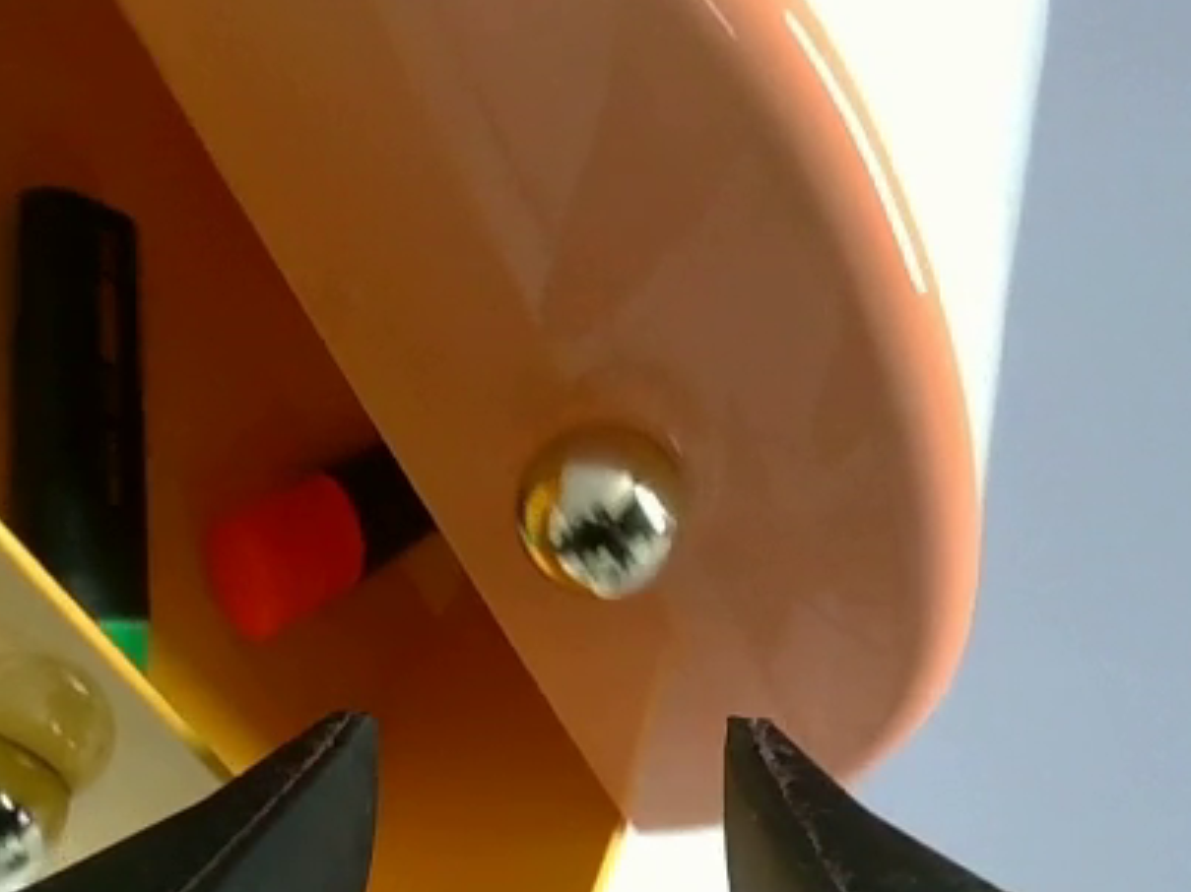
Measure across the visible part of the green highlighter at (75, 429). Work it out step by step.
Physical size: about 2.2 cm
Edge pixels: (14, 431), (144, 428)
Size in pixels = sqrt((144 - 14)^2 + (431 - 428)^2) = 130 px
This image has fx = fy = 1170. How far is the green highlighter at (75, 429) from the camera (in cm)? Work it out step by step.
Distance = focal length * physical size / size in pixels = 1170 * 2.2 / 130 = 19.8 cm
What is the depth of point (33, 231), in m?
0.198
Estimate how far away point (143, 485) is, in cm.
21.1
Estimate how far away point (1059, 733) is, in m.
0.672
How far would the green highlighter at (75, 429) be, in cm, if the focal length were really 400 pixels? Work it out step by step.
Distance = focal length * physical size / size in pixels = 400 * 2.2 / 130 = 6.8 cm
